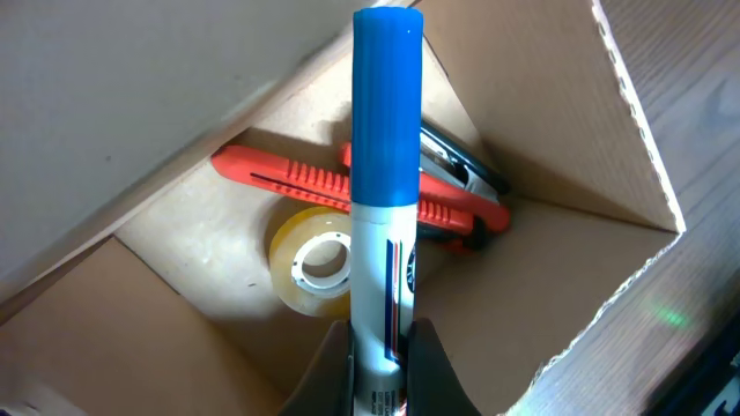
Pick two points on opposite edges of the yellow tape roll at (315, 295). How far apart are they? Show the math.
True size ~ 5.5 cm
Edge pixels: (309, 208), (309, 314)
Size in the image = 314 - 208 = 106 px
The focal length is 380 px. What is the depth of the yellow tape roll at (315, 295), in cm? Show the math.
Depth = focal length * true size / size in the image = 380 * 5.5 / 106 = 19.7 cm
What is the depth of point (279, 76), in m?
0.095
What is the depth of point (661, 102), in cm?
26.6
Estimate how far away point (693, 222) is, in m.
0.301
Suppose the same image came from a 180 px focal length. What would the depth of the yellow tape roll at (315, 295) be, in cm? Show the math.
Depth = focal length * true size / size in the image = 180 * 5.5 / 106 = 9.3 cm
